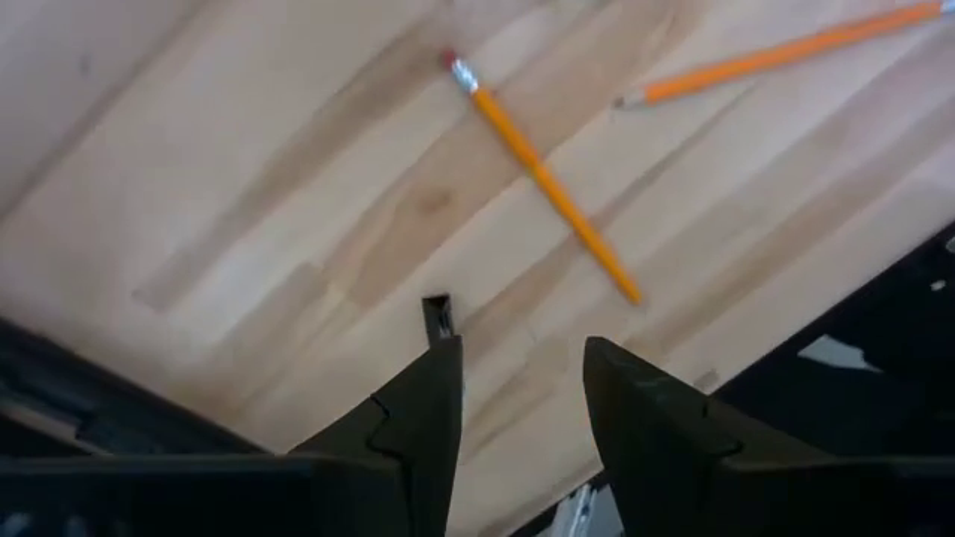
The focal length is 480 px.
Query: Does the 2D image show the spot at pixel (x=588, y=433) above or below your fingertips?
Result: Below.
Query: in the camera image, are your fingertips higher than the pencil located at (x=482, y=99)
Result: No.
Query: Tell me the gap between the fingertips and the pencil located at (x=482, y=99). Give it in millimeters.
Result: Approx. 116 millimeters.
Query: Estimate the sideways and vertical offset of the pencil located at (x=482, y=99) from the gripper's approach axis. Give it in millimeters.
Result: Left: 10 millimeters / up: 55 millimeters.
